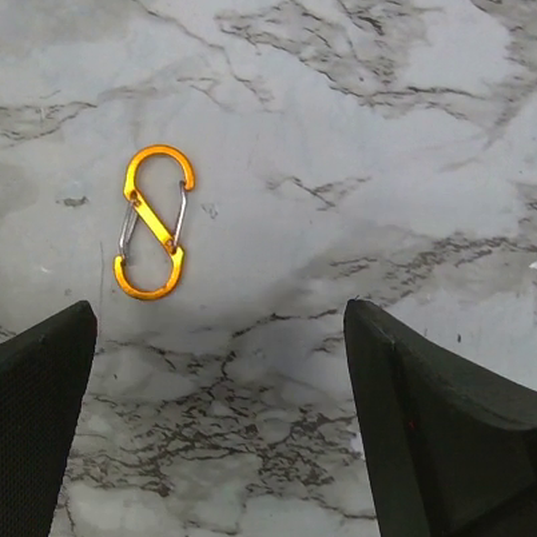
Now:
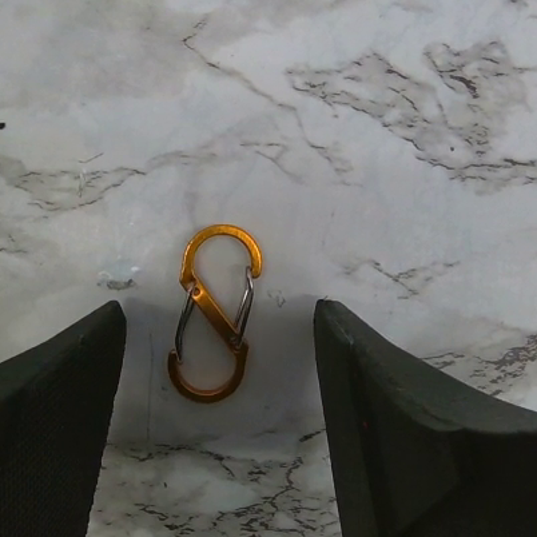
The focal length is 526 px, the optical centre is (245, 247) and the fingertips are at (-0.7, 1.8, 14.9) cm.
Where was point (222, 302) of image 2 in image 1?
[161, 212]
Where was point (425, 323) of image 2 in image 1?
[341, 231]
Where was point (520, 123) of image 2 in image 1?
[421, 56]
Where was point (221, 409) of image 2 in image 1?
[162, 308]
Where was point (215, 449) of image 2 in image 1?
[158, 344]
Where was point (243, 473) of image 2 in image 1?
[183, 366]
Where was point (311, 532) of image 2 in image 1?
[244, 418]
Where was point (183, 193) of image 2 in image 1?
[128, 122]
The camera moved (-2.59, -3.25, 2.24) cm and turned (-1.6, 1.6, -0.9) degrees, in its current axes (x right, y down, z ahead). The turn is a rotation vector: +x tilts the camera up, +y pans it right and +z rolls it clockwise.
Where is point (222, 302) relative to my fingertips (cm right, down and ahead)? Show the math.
Same point in image 1: (161, 212)
Lens distortion: small
Corrected for the turn = (161, 212) rotated by (1.6, -1.6, 0.9) degrees = (146, 196)
Parallax in y = 196 - 302 = -106 px
Pixels from centre = 196 - 247 = -51 px
Depth = (focal length · move down - pixels from centre · move ahead) / parallax = (526 · (-3.25) - (-51) · 2.24) / (-106) = (-1709.5 - (-114.24)) / (-106) = -1595.26 / (-106) = 15.0 cm
Right of the camera = (x - centre x) · depth / focal length = (222 - 245) · 15.0 / 526 = -0.7 cm
Down from the camera = (y - centre y) · depth / focal length = (302 - 247) · 15.0 / 526 = 1.6 cm
Offset = (right, down, depth) - fingertips = (-0.7, 1.6, 15.0) - (-0.7, 1.8, 14.9) = (0.0, -0.2, 0.1) cm
Between the fingers? yes
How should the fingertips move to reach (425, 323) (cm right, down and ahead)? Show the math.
Same point in image 1: (341, 231)
Lens distortion: small
Corrected for the turn = (341, 231) rotated by (1.6, -1.6, 0.9) degrees = (326, 218)
Parallax in y = 218 - 323 = -105 px
Pixels from centre = 218 - 247 = -29 px
Depth = (focal length · move down - pixels from centre · move ahead) / parallax = (526 · (-3.25) - (-29) · 2.24) / (-105) = (-1709.5 - (-64.96)) / (-105) = -1644.54 / (-105) = 15.7 cm
Right of the camera = (x - centre x) · depth / focal length = (425 - 245) · 15.7 / 526 = 5.4 cm
Down from the camera = (y - centre y) · depth / focal length = (323 - 247) · 15.7 / 526 = 2.3 cm
Offset = (right, down, depth) - fingertips = (5.4, 2.3, 15.7) - (-0.7, 1.8, 14.9) = (6.1, 0.5, 0.8) cm
Between the fingers? no
